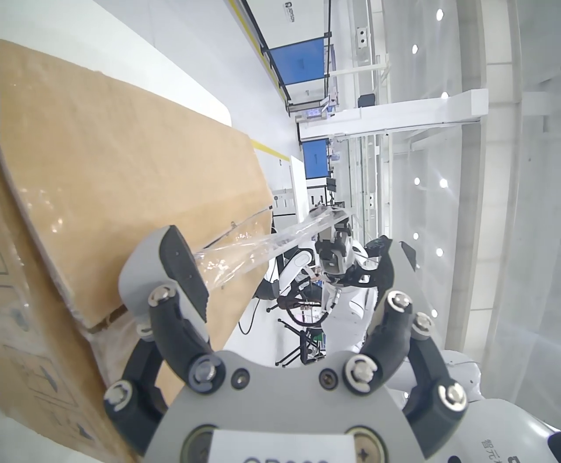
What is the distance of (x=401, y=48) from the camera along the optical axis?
548.6 centimetres

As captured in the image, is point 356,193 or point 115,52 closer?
point 115,52

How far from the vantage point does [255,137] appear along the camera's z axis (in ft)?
9.612

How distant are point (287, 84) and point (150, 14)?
4155 millimetres

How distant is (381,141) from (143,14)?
7115mm

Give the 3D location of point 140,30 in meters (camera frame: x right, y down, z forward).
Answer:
(-0.784, -1.082, 1.030)

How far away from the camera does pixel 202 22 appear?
165.3 centimetres

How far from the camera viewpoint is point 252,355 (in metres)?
2.354

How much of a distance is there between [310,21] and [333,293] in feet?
12.855

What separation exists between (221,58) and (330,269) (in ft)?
8.229

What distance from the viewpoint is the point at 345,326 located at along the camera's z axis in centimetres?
42.1

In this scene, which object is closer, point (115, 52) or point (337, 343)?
point (115, 52)

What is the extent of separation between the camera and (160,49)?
117.8cm

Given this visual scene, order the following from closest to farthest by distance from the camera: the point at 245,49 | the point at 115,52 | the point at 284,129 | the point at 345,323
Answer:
the point at 115,52, the point at 345,323, the point at 245,49, the point at 284,129

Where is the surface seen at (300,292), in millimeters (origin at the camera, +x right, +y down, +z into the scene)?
(206, 828, 2838)

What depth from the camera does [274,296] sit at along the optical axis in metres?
2.119

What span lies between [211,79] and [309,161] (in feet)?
18.887

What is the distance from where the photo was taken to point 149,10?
108.2 cm

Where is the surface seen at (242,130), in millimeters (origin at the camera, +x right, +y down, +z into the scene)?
(-525, -1215, 2486)

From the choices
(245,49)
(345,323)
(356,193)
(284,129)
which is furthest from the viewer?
(356,193)

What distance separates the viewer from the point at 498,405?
1.098ft

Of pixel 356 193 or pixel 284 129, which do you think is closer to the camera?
pixel 284 129

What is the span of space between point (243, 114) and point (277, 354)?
337.9 cm
